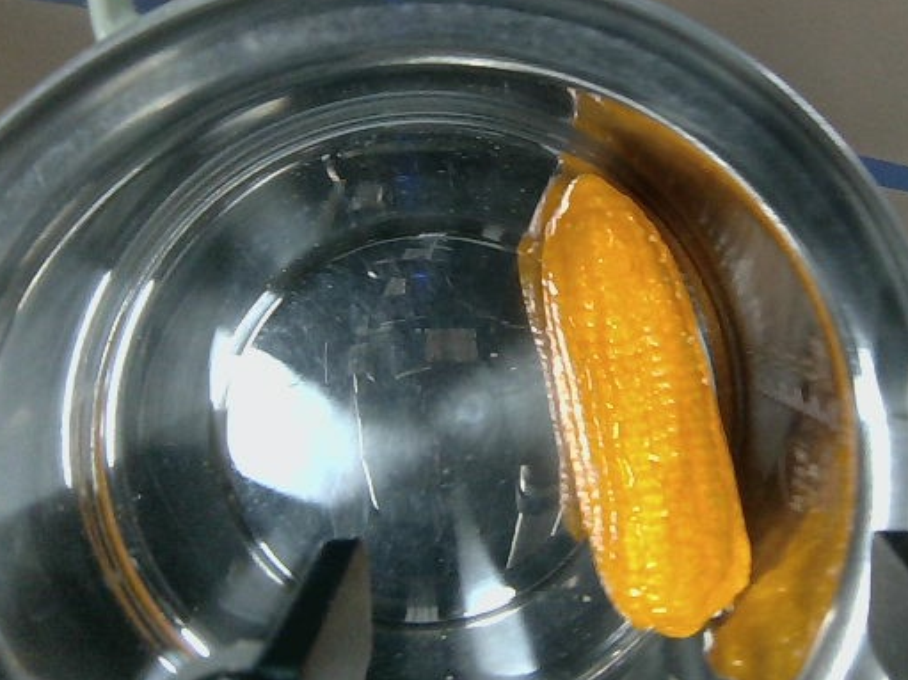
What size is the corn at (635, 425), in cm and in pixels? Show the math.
Real size ~ 13.4 cm
Edge pixels: (578, 175), (683, 636)
Size in the image = sqrt((683 - 578)**2 + (636 - 175)**2) = 473 px
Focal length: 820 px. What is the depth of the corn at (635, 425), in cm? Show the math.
Depth = focal length * real size / size in the image = 820 * 13.4 / 473 = 23.2 cm
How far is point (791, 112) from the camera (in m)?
0.179
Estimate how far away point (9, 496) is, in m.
0.187
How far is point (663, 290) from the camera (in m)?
0.229
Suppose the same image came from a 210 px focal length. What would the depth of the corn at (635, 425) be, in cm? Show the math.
Depth = focal length * real size / size in the image = 210 * 13.4 / 473 = 5.9 cm
